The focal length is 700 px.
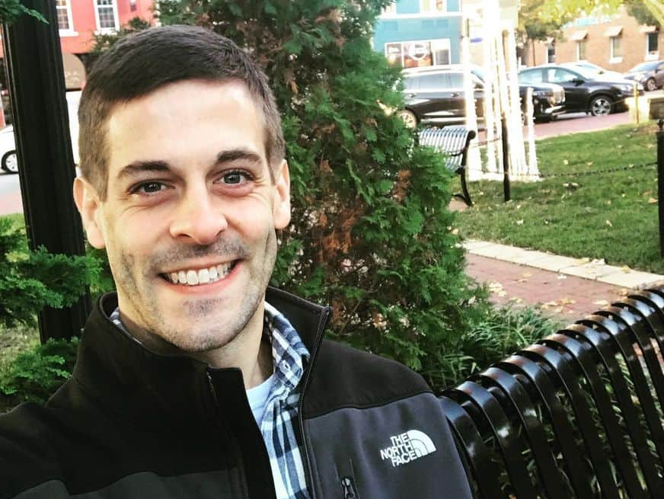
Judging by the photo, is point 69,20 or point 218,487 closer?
point 218,487

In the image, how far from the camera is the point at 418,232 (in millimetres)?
3259

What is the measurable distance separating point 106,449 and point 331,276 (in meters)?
1.89

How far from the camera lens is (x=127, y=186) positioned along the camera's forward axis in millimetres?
1504

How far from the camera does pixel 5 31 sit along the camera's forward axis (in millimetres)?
2598

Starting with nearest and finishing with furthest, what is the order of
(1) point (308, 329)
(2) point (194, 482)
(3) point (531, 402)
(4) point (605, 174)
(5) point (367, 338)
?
1. (2) point (194, 482)
2. (1) point (308, 329)
3. (3) point (531, 402)
4. (5) point (367, 338)
5. (4) point (605, 174)

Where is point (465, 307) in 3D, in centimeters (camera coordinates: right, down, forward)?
(66, 29, 348)

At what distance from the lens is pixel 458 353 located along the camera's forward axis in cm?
368

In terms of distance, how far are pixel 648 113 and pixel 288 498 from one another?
18.5 meters

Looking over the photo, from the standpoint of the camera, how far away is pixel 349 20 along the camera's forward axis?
316cm

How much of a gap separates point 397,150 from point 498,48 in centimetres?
880

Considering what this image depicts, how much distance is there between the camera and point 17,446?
1.32 m

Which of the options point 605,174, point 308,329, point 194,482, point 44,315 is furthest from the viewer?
point 605,174

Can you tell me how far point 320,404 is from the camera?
1.73 m

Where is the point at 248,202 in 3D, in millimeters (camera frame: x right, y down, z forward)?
(-188, -107, 1593)

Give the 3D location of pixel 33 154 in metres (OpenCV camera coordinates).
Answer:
(-1.14, -0.37, 2.70)

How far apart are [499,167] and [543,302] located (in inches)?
253

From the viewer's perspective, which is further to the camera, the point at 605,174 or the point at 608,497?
the point at 605,174

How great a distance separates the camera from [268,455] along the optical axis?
5.12 feet

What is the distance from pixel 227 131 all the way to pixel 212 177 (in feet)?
0.35

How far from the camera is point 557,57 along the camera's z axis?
47735mm

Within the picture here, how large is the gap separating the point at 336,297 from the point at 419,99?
761 inches

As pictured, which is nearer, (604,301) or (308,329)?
(308,329)
